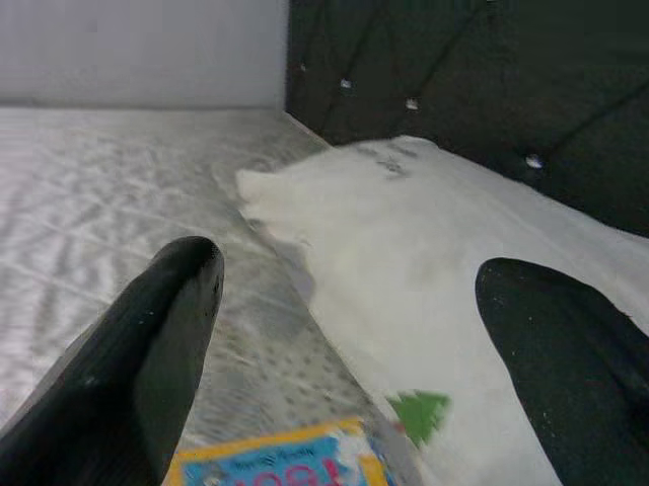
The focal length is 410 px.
> What's the front-to-back distance from the spot at pixel (561,240) to the spot at pixel (56,127), relative to the camera, in inches?
25.7
> The spot at pixel (437,126) from the small green scrap located at (420,415), distance, in inches?
21.1
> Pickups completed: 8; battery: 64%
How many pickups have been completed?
8 pickups have been completed.
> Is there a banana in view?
No, there is no banana in view.
> I need to know if the spot at pixel (437,126) is closer than 10 inches to the camera. Yes or no?
no
> So how far away from us is the small green scrap located at (420,415) in this picture, in inches?
11.1
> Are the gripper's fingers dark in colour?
Yes, they are.
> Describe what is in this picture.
Two dark gripper fingers are held over a pale quilted surface with a white cloth-like item, a small green tree shape and a colourful packet, next to a dark padded panel with shiny studs.
